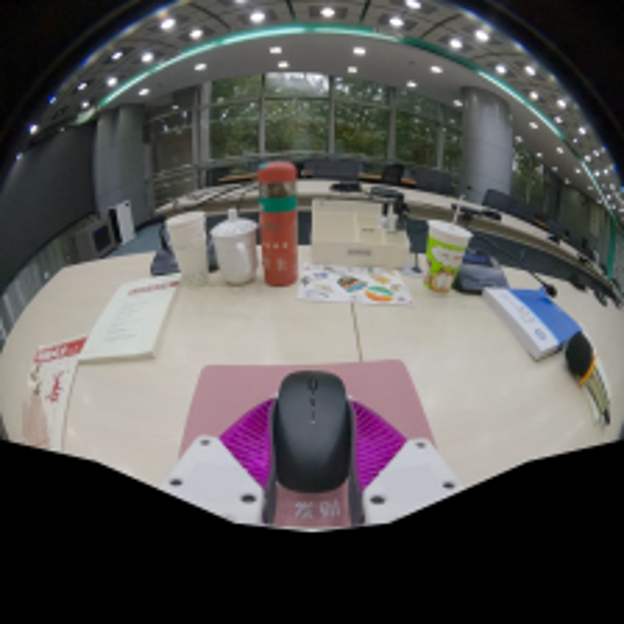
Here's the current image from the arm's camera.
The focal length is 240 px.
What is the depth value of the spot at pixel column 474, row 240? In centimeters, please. 169.7 cm
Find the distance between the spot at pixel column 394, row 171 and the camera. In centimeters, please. 230.8 cm
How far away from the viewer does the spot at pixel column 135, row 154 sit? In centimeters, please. 301.3 cm
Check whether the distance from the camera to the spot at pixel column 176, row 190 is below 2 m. No
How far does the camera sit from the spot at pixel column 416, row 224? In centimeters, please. 174.4 cm
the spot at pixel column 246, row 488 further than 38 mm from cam Yes
